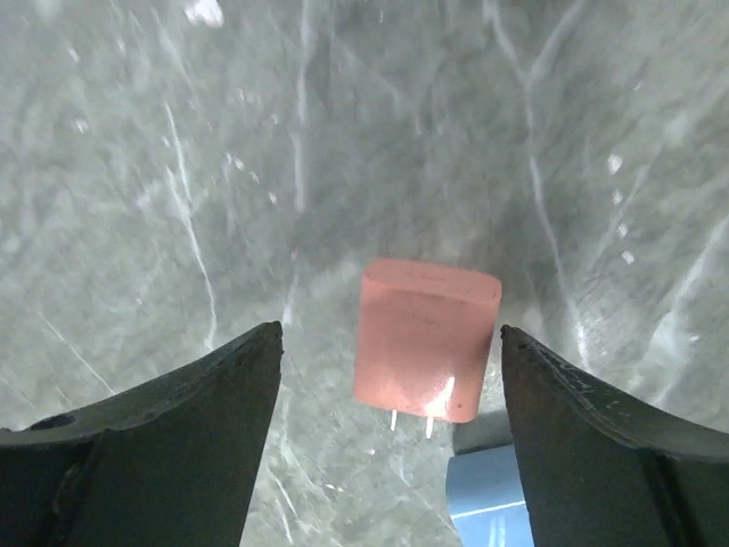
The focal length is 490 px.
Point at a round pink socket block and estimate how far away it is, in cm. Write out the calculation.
Position in the image: (429, 302)
Opposite edges: (357, 327), (489, 351)
Size in pixels = sqrt((489 - 357)^2 + (351 - 327)^2) = 134 px
Physical size: about 4.0 cm
Distance = focal length * physical size / size in pixels = 490 * 4.0 / 134 = 14.6 cm
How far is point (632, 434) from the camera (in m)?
0.07
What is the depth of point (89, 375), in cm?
20.9
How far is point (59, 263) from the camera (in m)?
0.19
